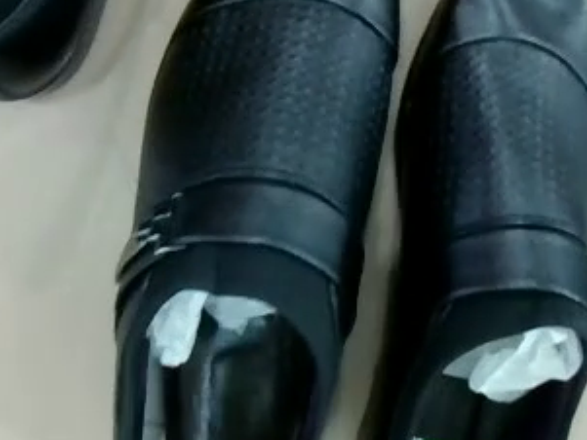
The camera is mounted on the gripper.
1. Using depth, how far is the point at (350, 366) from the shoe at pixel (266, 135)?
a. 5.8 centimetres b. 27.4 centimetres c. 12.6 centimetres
c.
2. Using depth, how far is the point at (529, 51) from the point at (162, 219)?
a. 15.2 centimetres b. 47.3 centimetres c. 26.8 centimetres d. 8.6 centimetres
a.
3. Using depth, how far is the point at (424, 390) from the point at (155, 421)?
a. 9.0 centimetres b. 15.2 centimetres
a.
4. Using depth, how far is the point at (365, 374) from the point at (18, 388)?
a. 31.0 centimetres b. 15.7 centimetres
b.
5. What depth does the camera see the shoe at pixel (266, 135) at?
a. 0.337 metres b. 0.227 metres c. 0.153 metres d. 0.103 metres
b.
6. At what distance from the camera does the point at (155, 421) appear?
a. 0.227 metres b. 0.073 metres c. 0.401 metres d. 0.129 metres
a.
